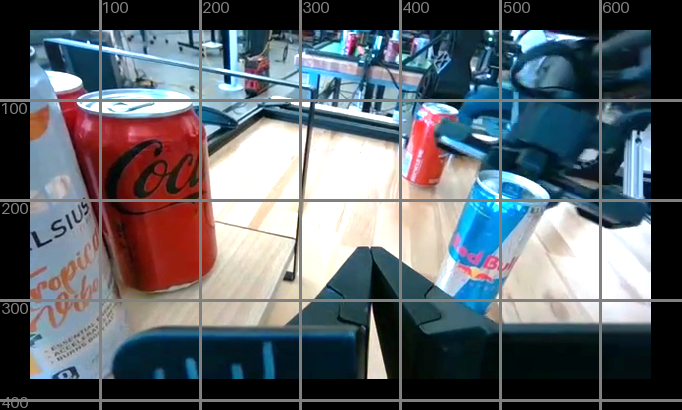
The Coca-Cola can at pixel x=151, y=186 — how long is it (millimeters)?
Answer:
128 millimeters.
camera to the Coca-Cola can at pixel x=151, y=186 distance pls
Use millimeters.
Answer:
168 millimeters.
